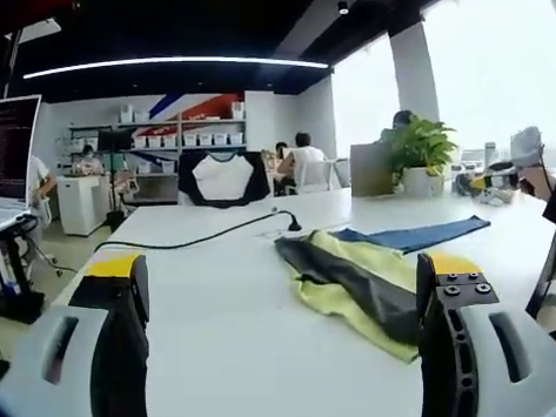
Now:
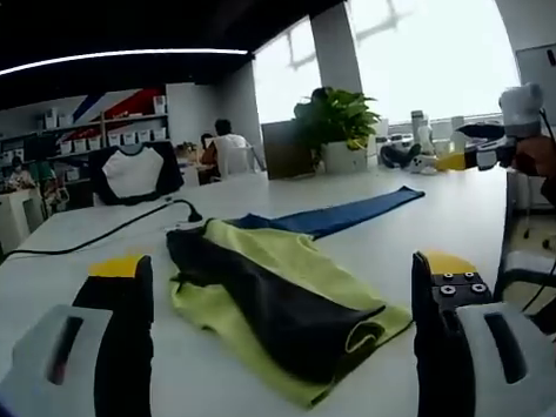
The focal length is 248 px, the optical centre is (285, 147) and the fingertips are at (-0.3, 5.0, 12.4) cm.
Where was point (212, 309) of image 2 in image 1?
[334, 301]
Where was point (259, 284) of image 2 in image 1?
[370, 284]
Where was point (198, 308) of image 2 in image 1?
[322, 300]
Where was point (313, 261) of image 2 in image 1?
[406, 270]
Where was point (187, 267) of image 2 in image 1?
[305, 269]
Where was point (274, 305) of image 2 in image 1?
[384, 299]
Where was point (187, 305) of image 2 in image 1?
[312, 298]
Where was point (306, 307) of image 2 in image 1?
[405, 300]
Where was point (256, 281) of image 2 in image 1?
[369, 282]
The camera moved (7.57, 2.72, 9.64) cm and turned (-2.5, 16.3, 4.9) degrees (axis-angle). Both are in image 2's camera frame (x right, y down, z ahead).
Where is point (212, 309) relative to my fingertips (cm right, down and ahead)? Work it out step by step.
Match in image 1: (334, 301)
Lens distortion: too large to triangulate
Estimated depth ≈ 20.7 cm
Right of the camera ≈ -7.5 cm
Down from the camera ≈ 16.7 cm
Offset = (right, down, depth) - fingertips = (-7.5, 16.7, 20.7) - (-0.3, 5.0, 12.4) = (-7.2, 11.7, 8.3) cm
Would closing now pinch that exact spot? no
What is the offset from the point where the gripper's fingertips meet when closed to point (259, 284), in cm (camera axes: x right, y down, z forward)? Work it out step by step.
Match in image 1: (370, 284)
Lens distortion: too large to triangulate
Estimated depth ≈ 23.1 cm
Right of the camera ≈ -2.7 cm
Down from the camera ≈ 14.5 cm
Offset = (right, down, depth) - fingertips = (-2.7, 14.5, 23.1) - (-0.3, 5.0, 12.4) = (-2.4, 9.5, 10.7) cm
Would closing now pinch that exact spot? no
